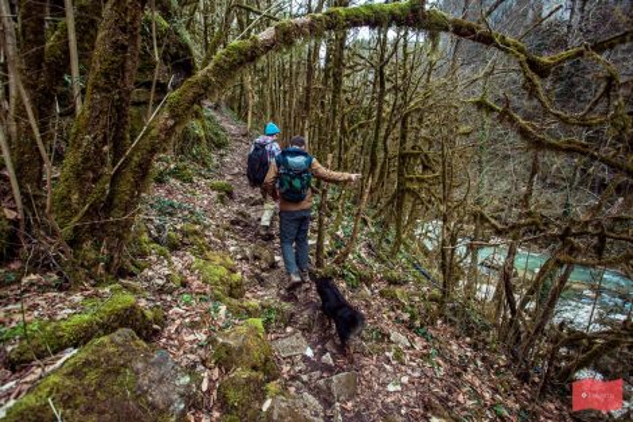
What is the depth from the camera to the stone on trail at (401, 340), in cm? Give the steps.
Edge pixels: (389, 334), (410, 345)
Physical span parallel to the image plane: about 41.5 cm
Span in the image = sqrt((410 - 389)^2 + (345 - 334)^2) = 24 px
Focal length: about 340 px
Distance = focal length * physical span / span in the image = 340 * 41.5 / 24 = 587.9 cm
